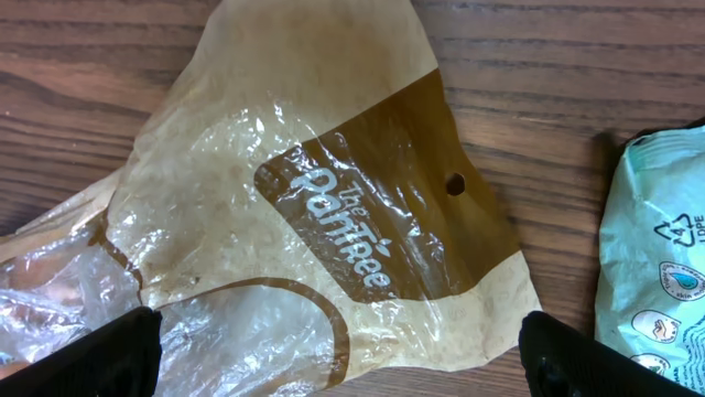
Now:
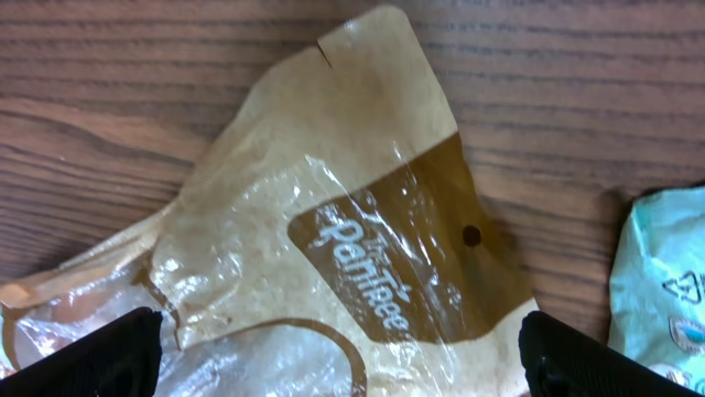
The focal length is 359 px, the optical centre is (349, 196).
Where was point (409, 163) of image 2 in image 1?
[384, 102]
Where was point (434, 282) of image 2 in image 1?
[415, 234]
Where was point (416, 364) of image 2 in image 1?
[400, 323]
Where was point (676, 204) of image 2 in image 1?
[672, 144]
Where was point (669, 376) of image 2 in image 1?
[657, 325]
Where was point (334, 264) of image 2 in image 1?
[307, 217]
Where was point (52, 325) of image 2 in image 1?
[8, 292]
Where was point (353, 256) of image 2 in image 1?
[327, 208]
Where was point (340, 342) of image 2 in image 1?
[320, 302]
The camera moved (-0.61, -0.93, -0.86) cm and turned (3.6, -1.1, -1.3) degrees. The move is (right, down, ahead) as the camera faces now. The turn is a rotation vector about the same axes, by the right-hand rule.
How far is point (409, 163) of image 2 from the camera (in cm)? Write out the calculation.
In image 1: (384, 102)
Lens distortion: small
Corrected for the turn = (384, 102) rotated by (-3.6, 1.1, 1.3) degrees = (392, 126)
Parallax in y = 126 - 163 = -37 px
Pixels from centre = 126 - 196 = -70 px
Depth = (focal length * move down - pixels from centre * move ahead) / parallax = (359 * (-0.93) - (-70) * (-0.86)) / (-37) = (-333.87 - 60.2) / (-37) = -394.07 / (-37) = 10.7 cm
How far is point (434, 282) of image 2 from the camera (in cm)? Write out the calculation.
In image 1: (415, 234)
Lens distortion: small
Corrected for the turn = (415, 234) rotated by (-3.6, 1.1, 1.3) degrees = (422, 259)
Parallax in y = 259 - 282 = -23 px
Pixels from centre = 259 - 196 = 63 px
Depth = (focal length * move down - pixels from centre * move ahead) / parallax = (359 * (-0.93) - 63 * (-0.86)) / (-23) = (-333.87 - (-54.18)) / (-23) = -279.69 / (-23) = 12.2 cm
